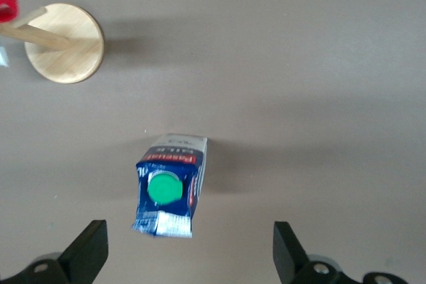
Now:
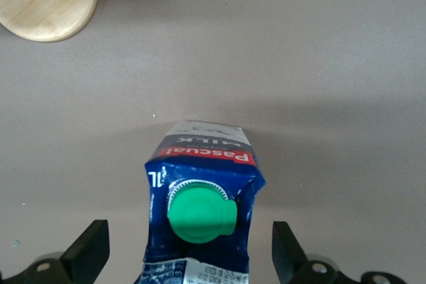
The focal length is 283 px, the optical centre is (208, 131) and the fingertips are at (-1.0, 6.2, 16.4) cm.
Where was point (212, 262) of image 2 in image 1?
[172, 212]
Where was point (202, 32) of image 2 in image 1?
[177, 73]
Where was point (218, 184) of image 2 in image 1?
[174, 174]
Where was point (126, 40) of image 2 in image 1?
[124, 80]
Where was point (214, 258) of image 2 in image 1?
[172, 210]
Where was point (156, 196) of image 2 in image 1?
[142, 182]
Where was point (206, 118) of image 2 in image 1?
[182, 131]
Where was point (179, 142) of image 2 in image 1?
[157, 150]
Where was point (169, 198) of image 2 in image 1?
[148, 183]
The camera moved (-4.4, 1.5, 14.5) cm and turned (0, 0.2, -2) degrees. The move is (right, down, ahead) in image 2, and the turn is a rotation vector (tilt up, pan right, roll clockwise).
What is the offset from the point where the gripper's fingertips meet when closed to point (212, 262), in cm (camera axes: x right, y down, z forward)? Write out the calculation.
Same point in image 1: (172, 212)
Lens distortion: small
Corrected for the turn = (172, 212) rotated by (0, -0.2, 2) degrees = (168, 211)
Disparity in y = 211 − 262 = -51 px
Pixels from centre = 211 − 131 = 80 px
Depth = (focal length × move down − pixels from centre × move ahead) ÷ disparity = (283 × 1.5 − 80 × 14.5) ÷ (-51) = (424.5 − 1160) ÷ (-51) = -735.5 ÷ (-51) = 14.4 cm
Right of the camera = (x − centre x) × depth ÷ focal length = (212 − 208) × 14.4 ÷ 283 = 0.2 cm
Down from the camera = (y − centre y) × depth ÷ focal length = (262 − 131) × 14.4 ÷ 283 = 6.7 cm
From the fingertips = (right, down, depth) − fingertips = (0.2, 6.7, 14.4) − (-1.0, 6.2, 16.4) = (1.2, 0.5, -2.0) cm
If I closed now, would that point be between the fingertips? yes
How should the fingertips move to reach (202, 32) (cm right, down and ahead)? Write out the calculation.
Same point in image 1: (177, 73)
Lens distortion: small
Corrected for the turn = (177, 73) rotated by (0, -0.2, 2) degrees = (178, 72)
Disparity in y = 72 − 32 = 40 px
Pixels from centre = 72 − 131 = -59 px
Depth = (focal length × move down − pixels from centre × move ahead) ÷ disparity = (283 × 1.5 − (-59) × 14.5) ÷ 40 = (424.5 − (-855.5)) ÷ 40 = 1280 ÷ 40 = 32.0 cm
Right of the camera = (x − centre x) × depth ÷ focal length = (202 − 208) × 32.0 ÷ 283 = -0.7 cm
Down from the camera = (y − centre y) × depth ÷ focal length = (32 − 131) × 32.0 ÷ 283 = -11.2 cm
From the fingertips = (right, down, depth) − fingertips = (-0.7, -11.2, 32.0) − (-1.0, 6.2, 16.4) = (0.3, -17.4, 15.6) cm
If I closed now, would that point be between the fingertips? no
